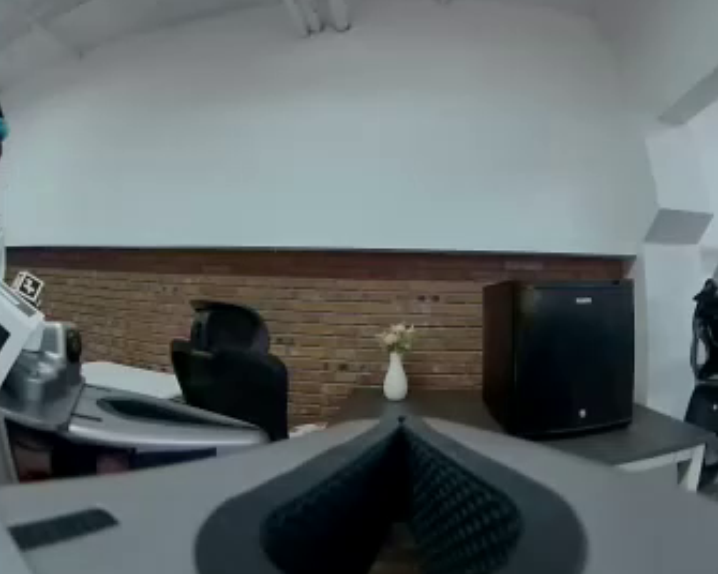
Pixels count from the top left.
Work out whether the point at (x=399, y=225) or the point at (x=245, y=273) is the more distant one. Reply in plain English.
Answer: Farther: the point at (x=245, y=273)
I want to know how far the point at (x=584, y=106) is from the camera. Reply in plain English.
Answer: 1.43 m.
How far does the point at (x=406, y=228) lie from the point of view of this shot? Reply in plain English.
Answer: Roughly 1.53 m.
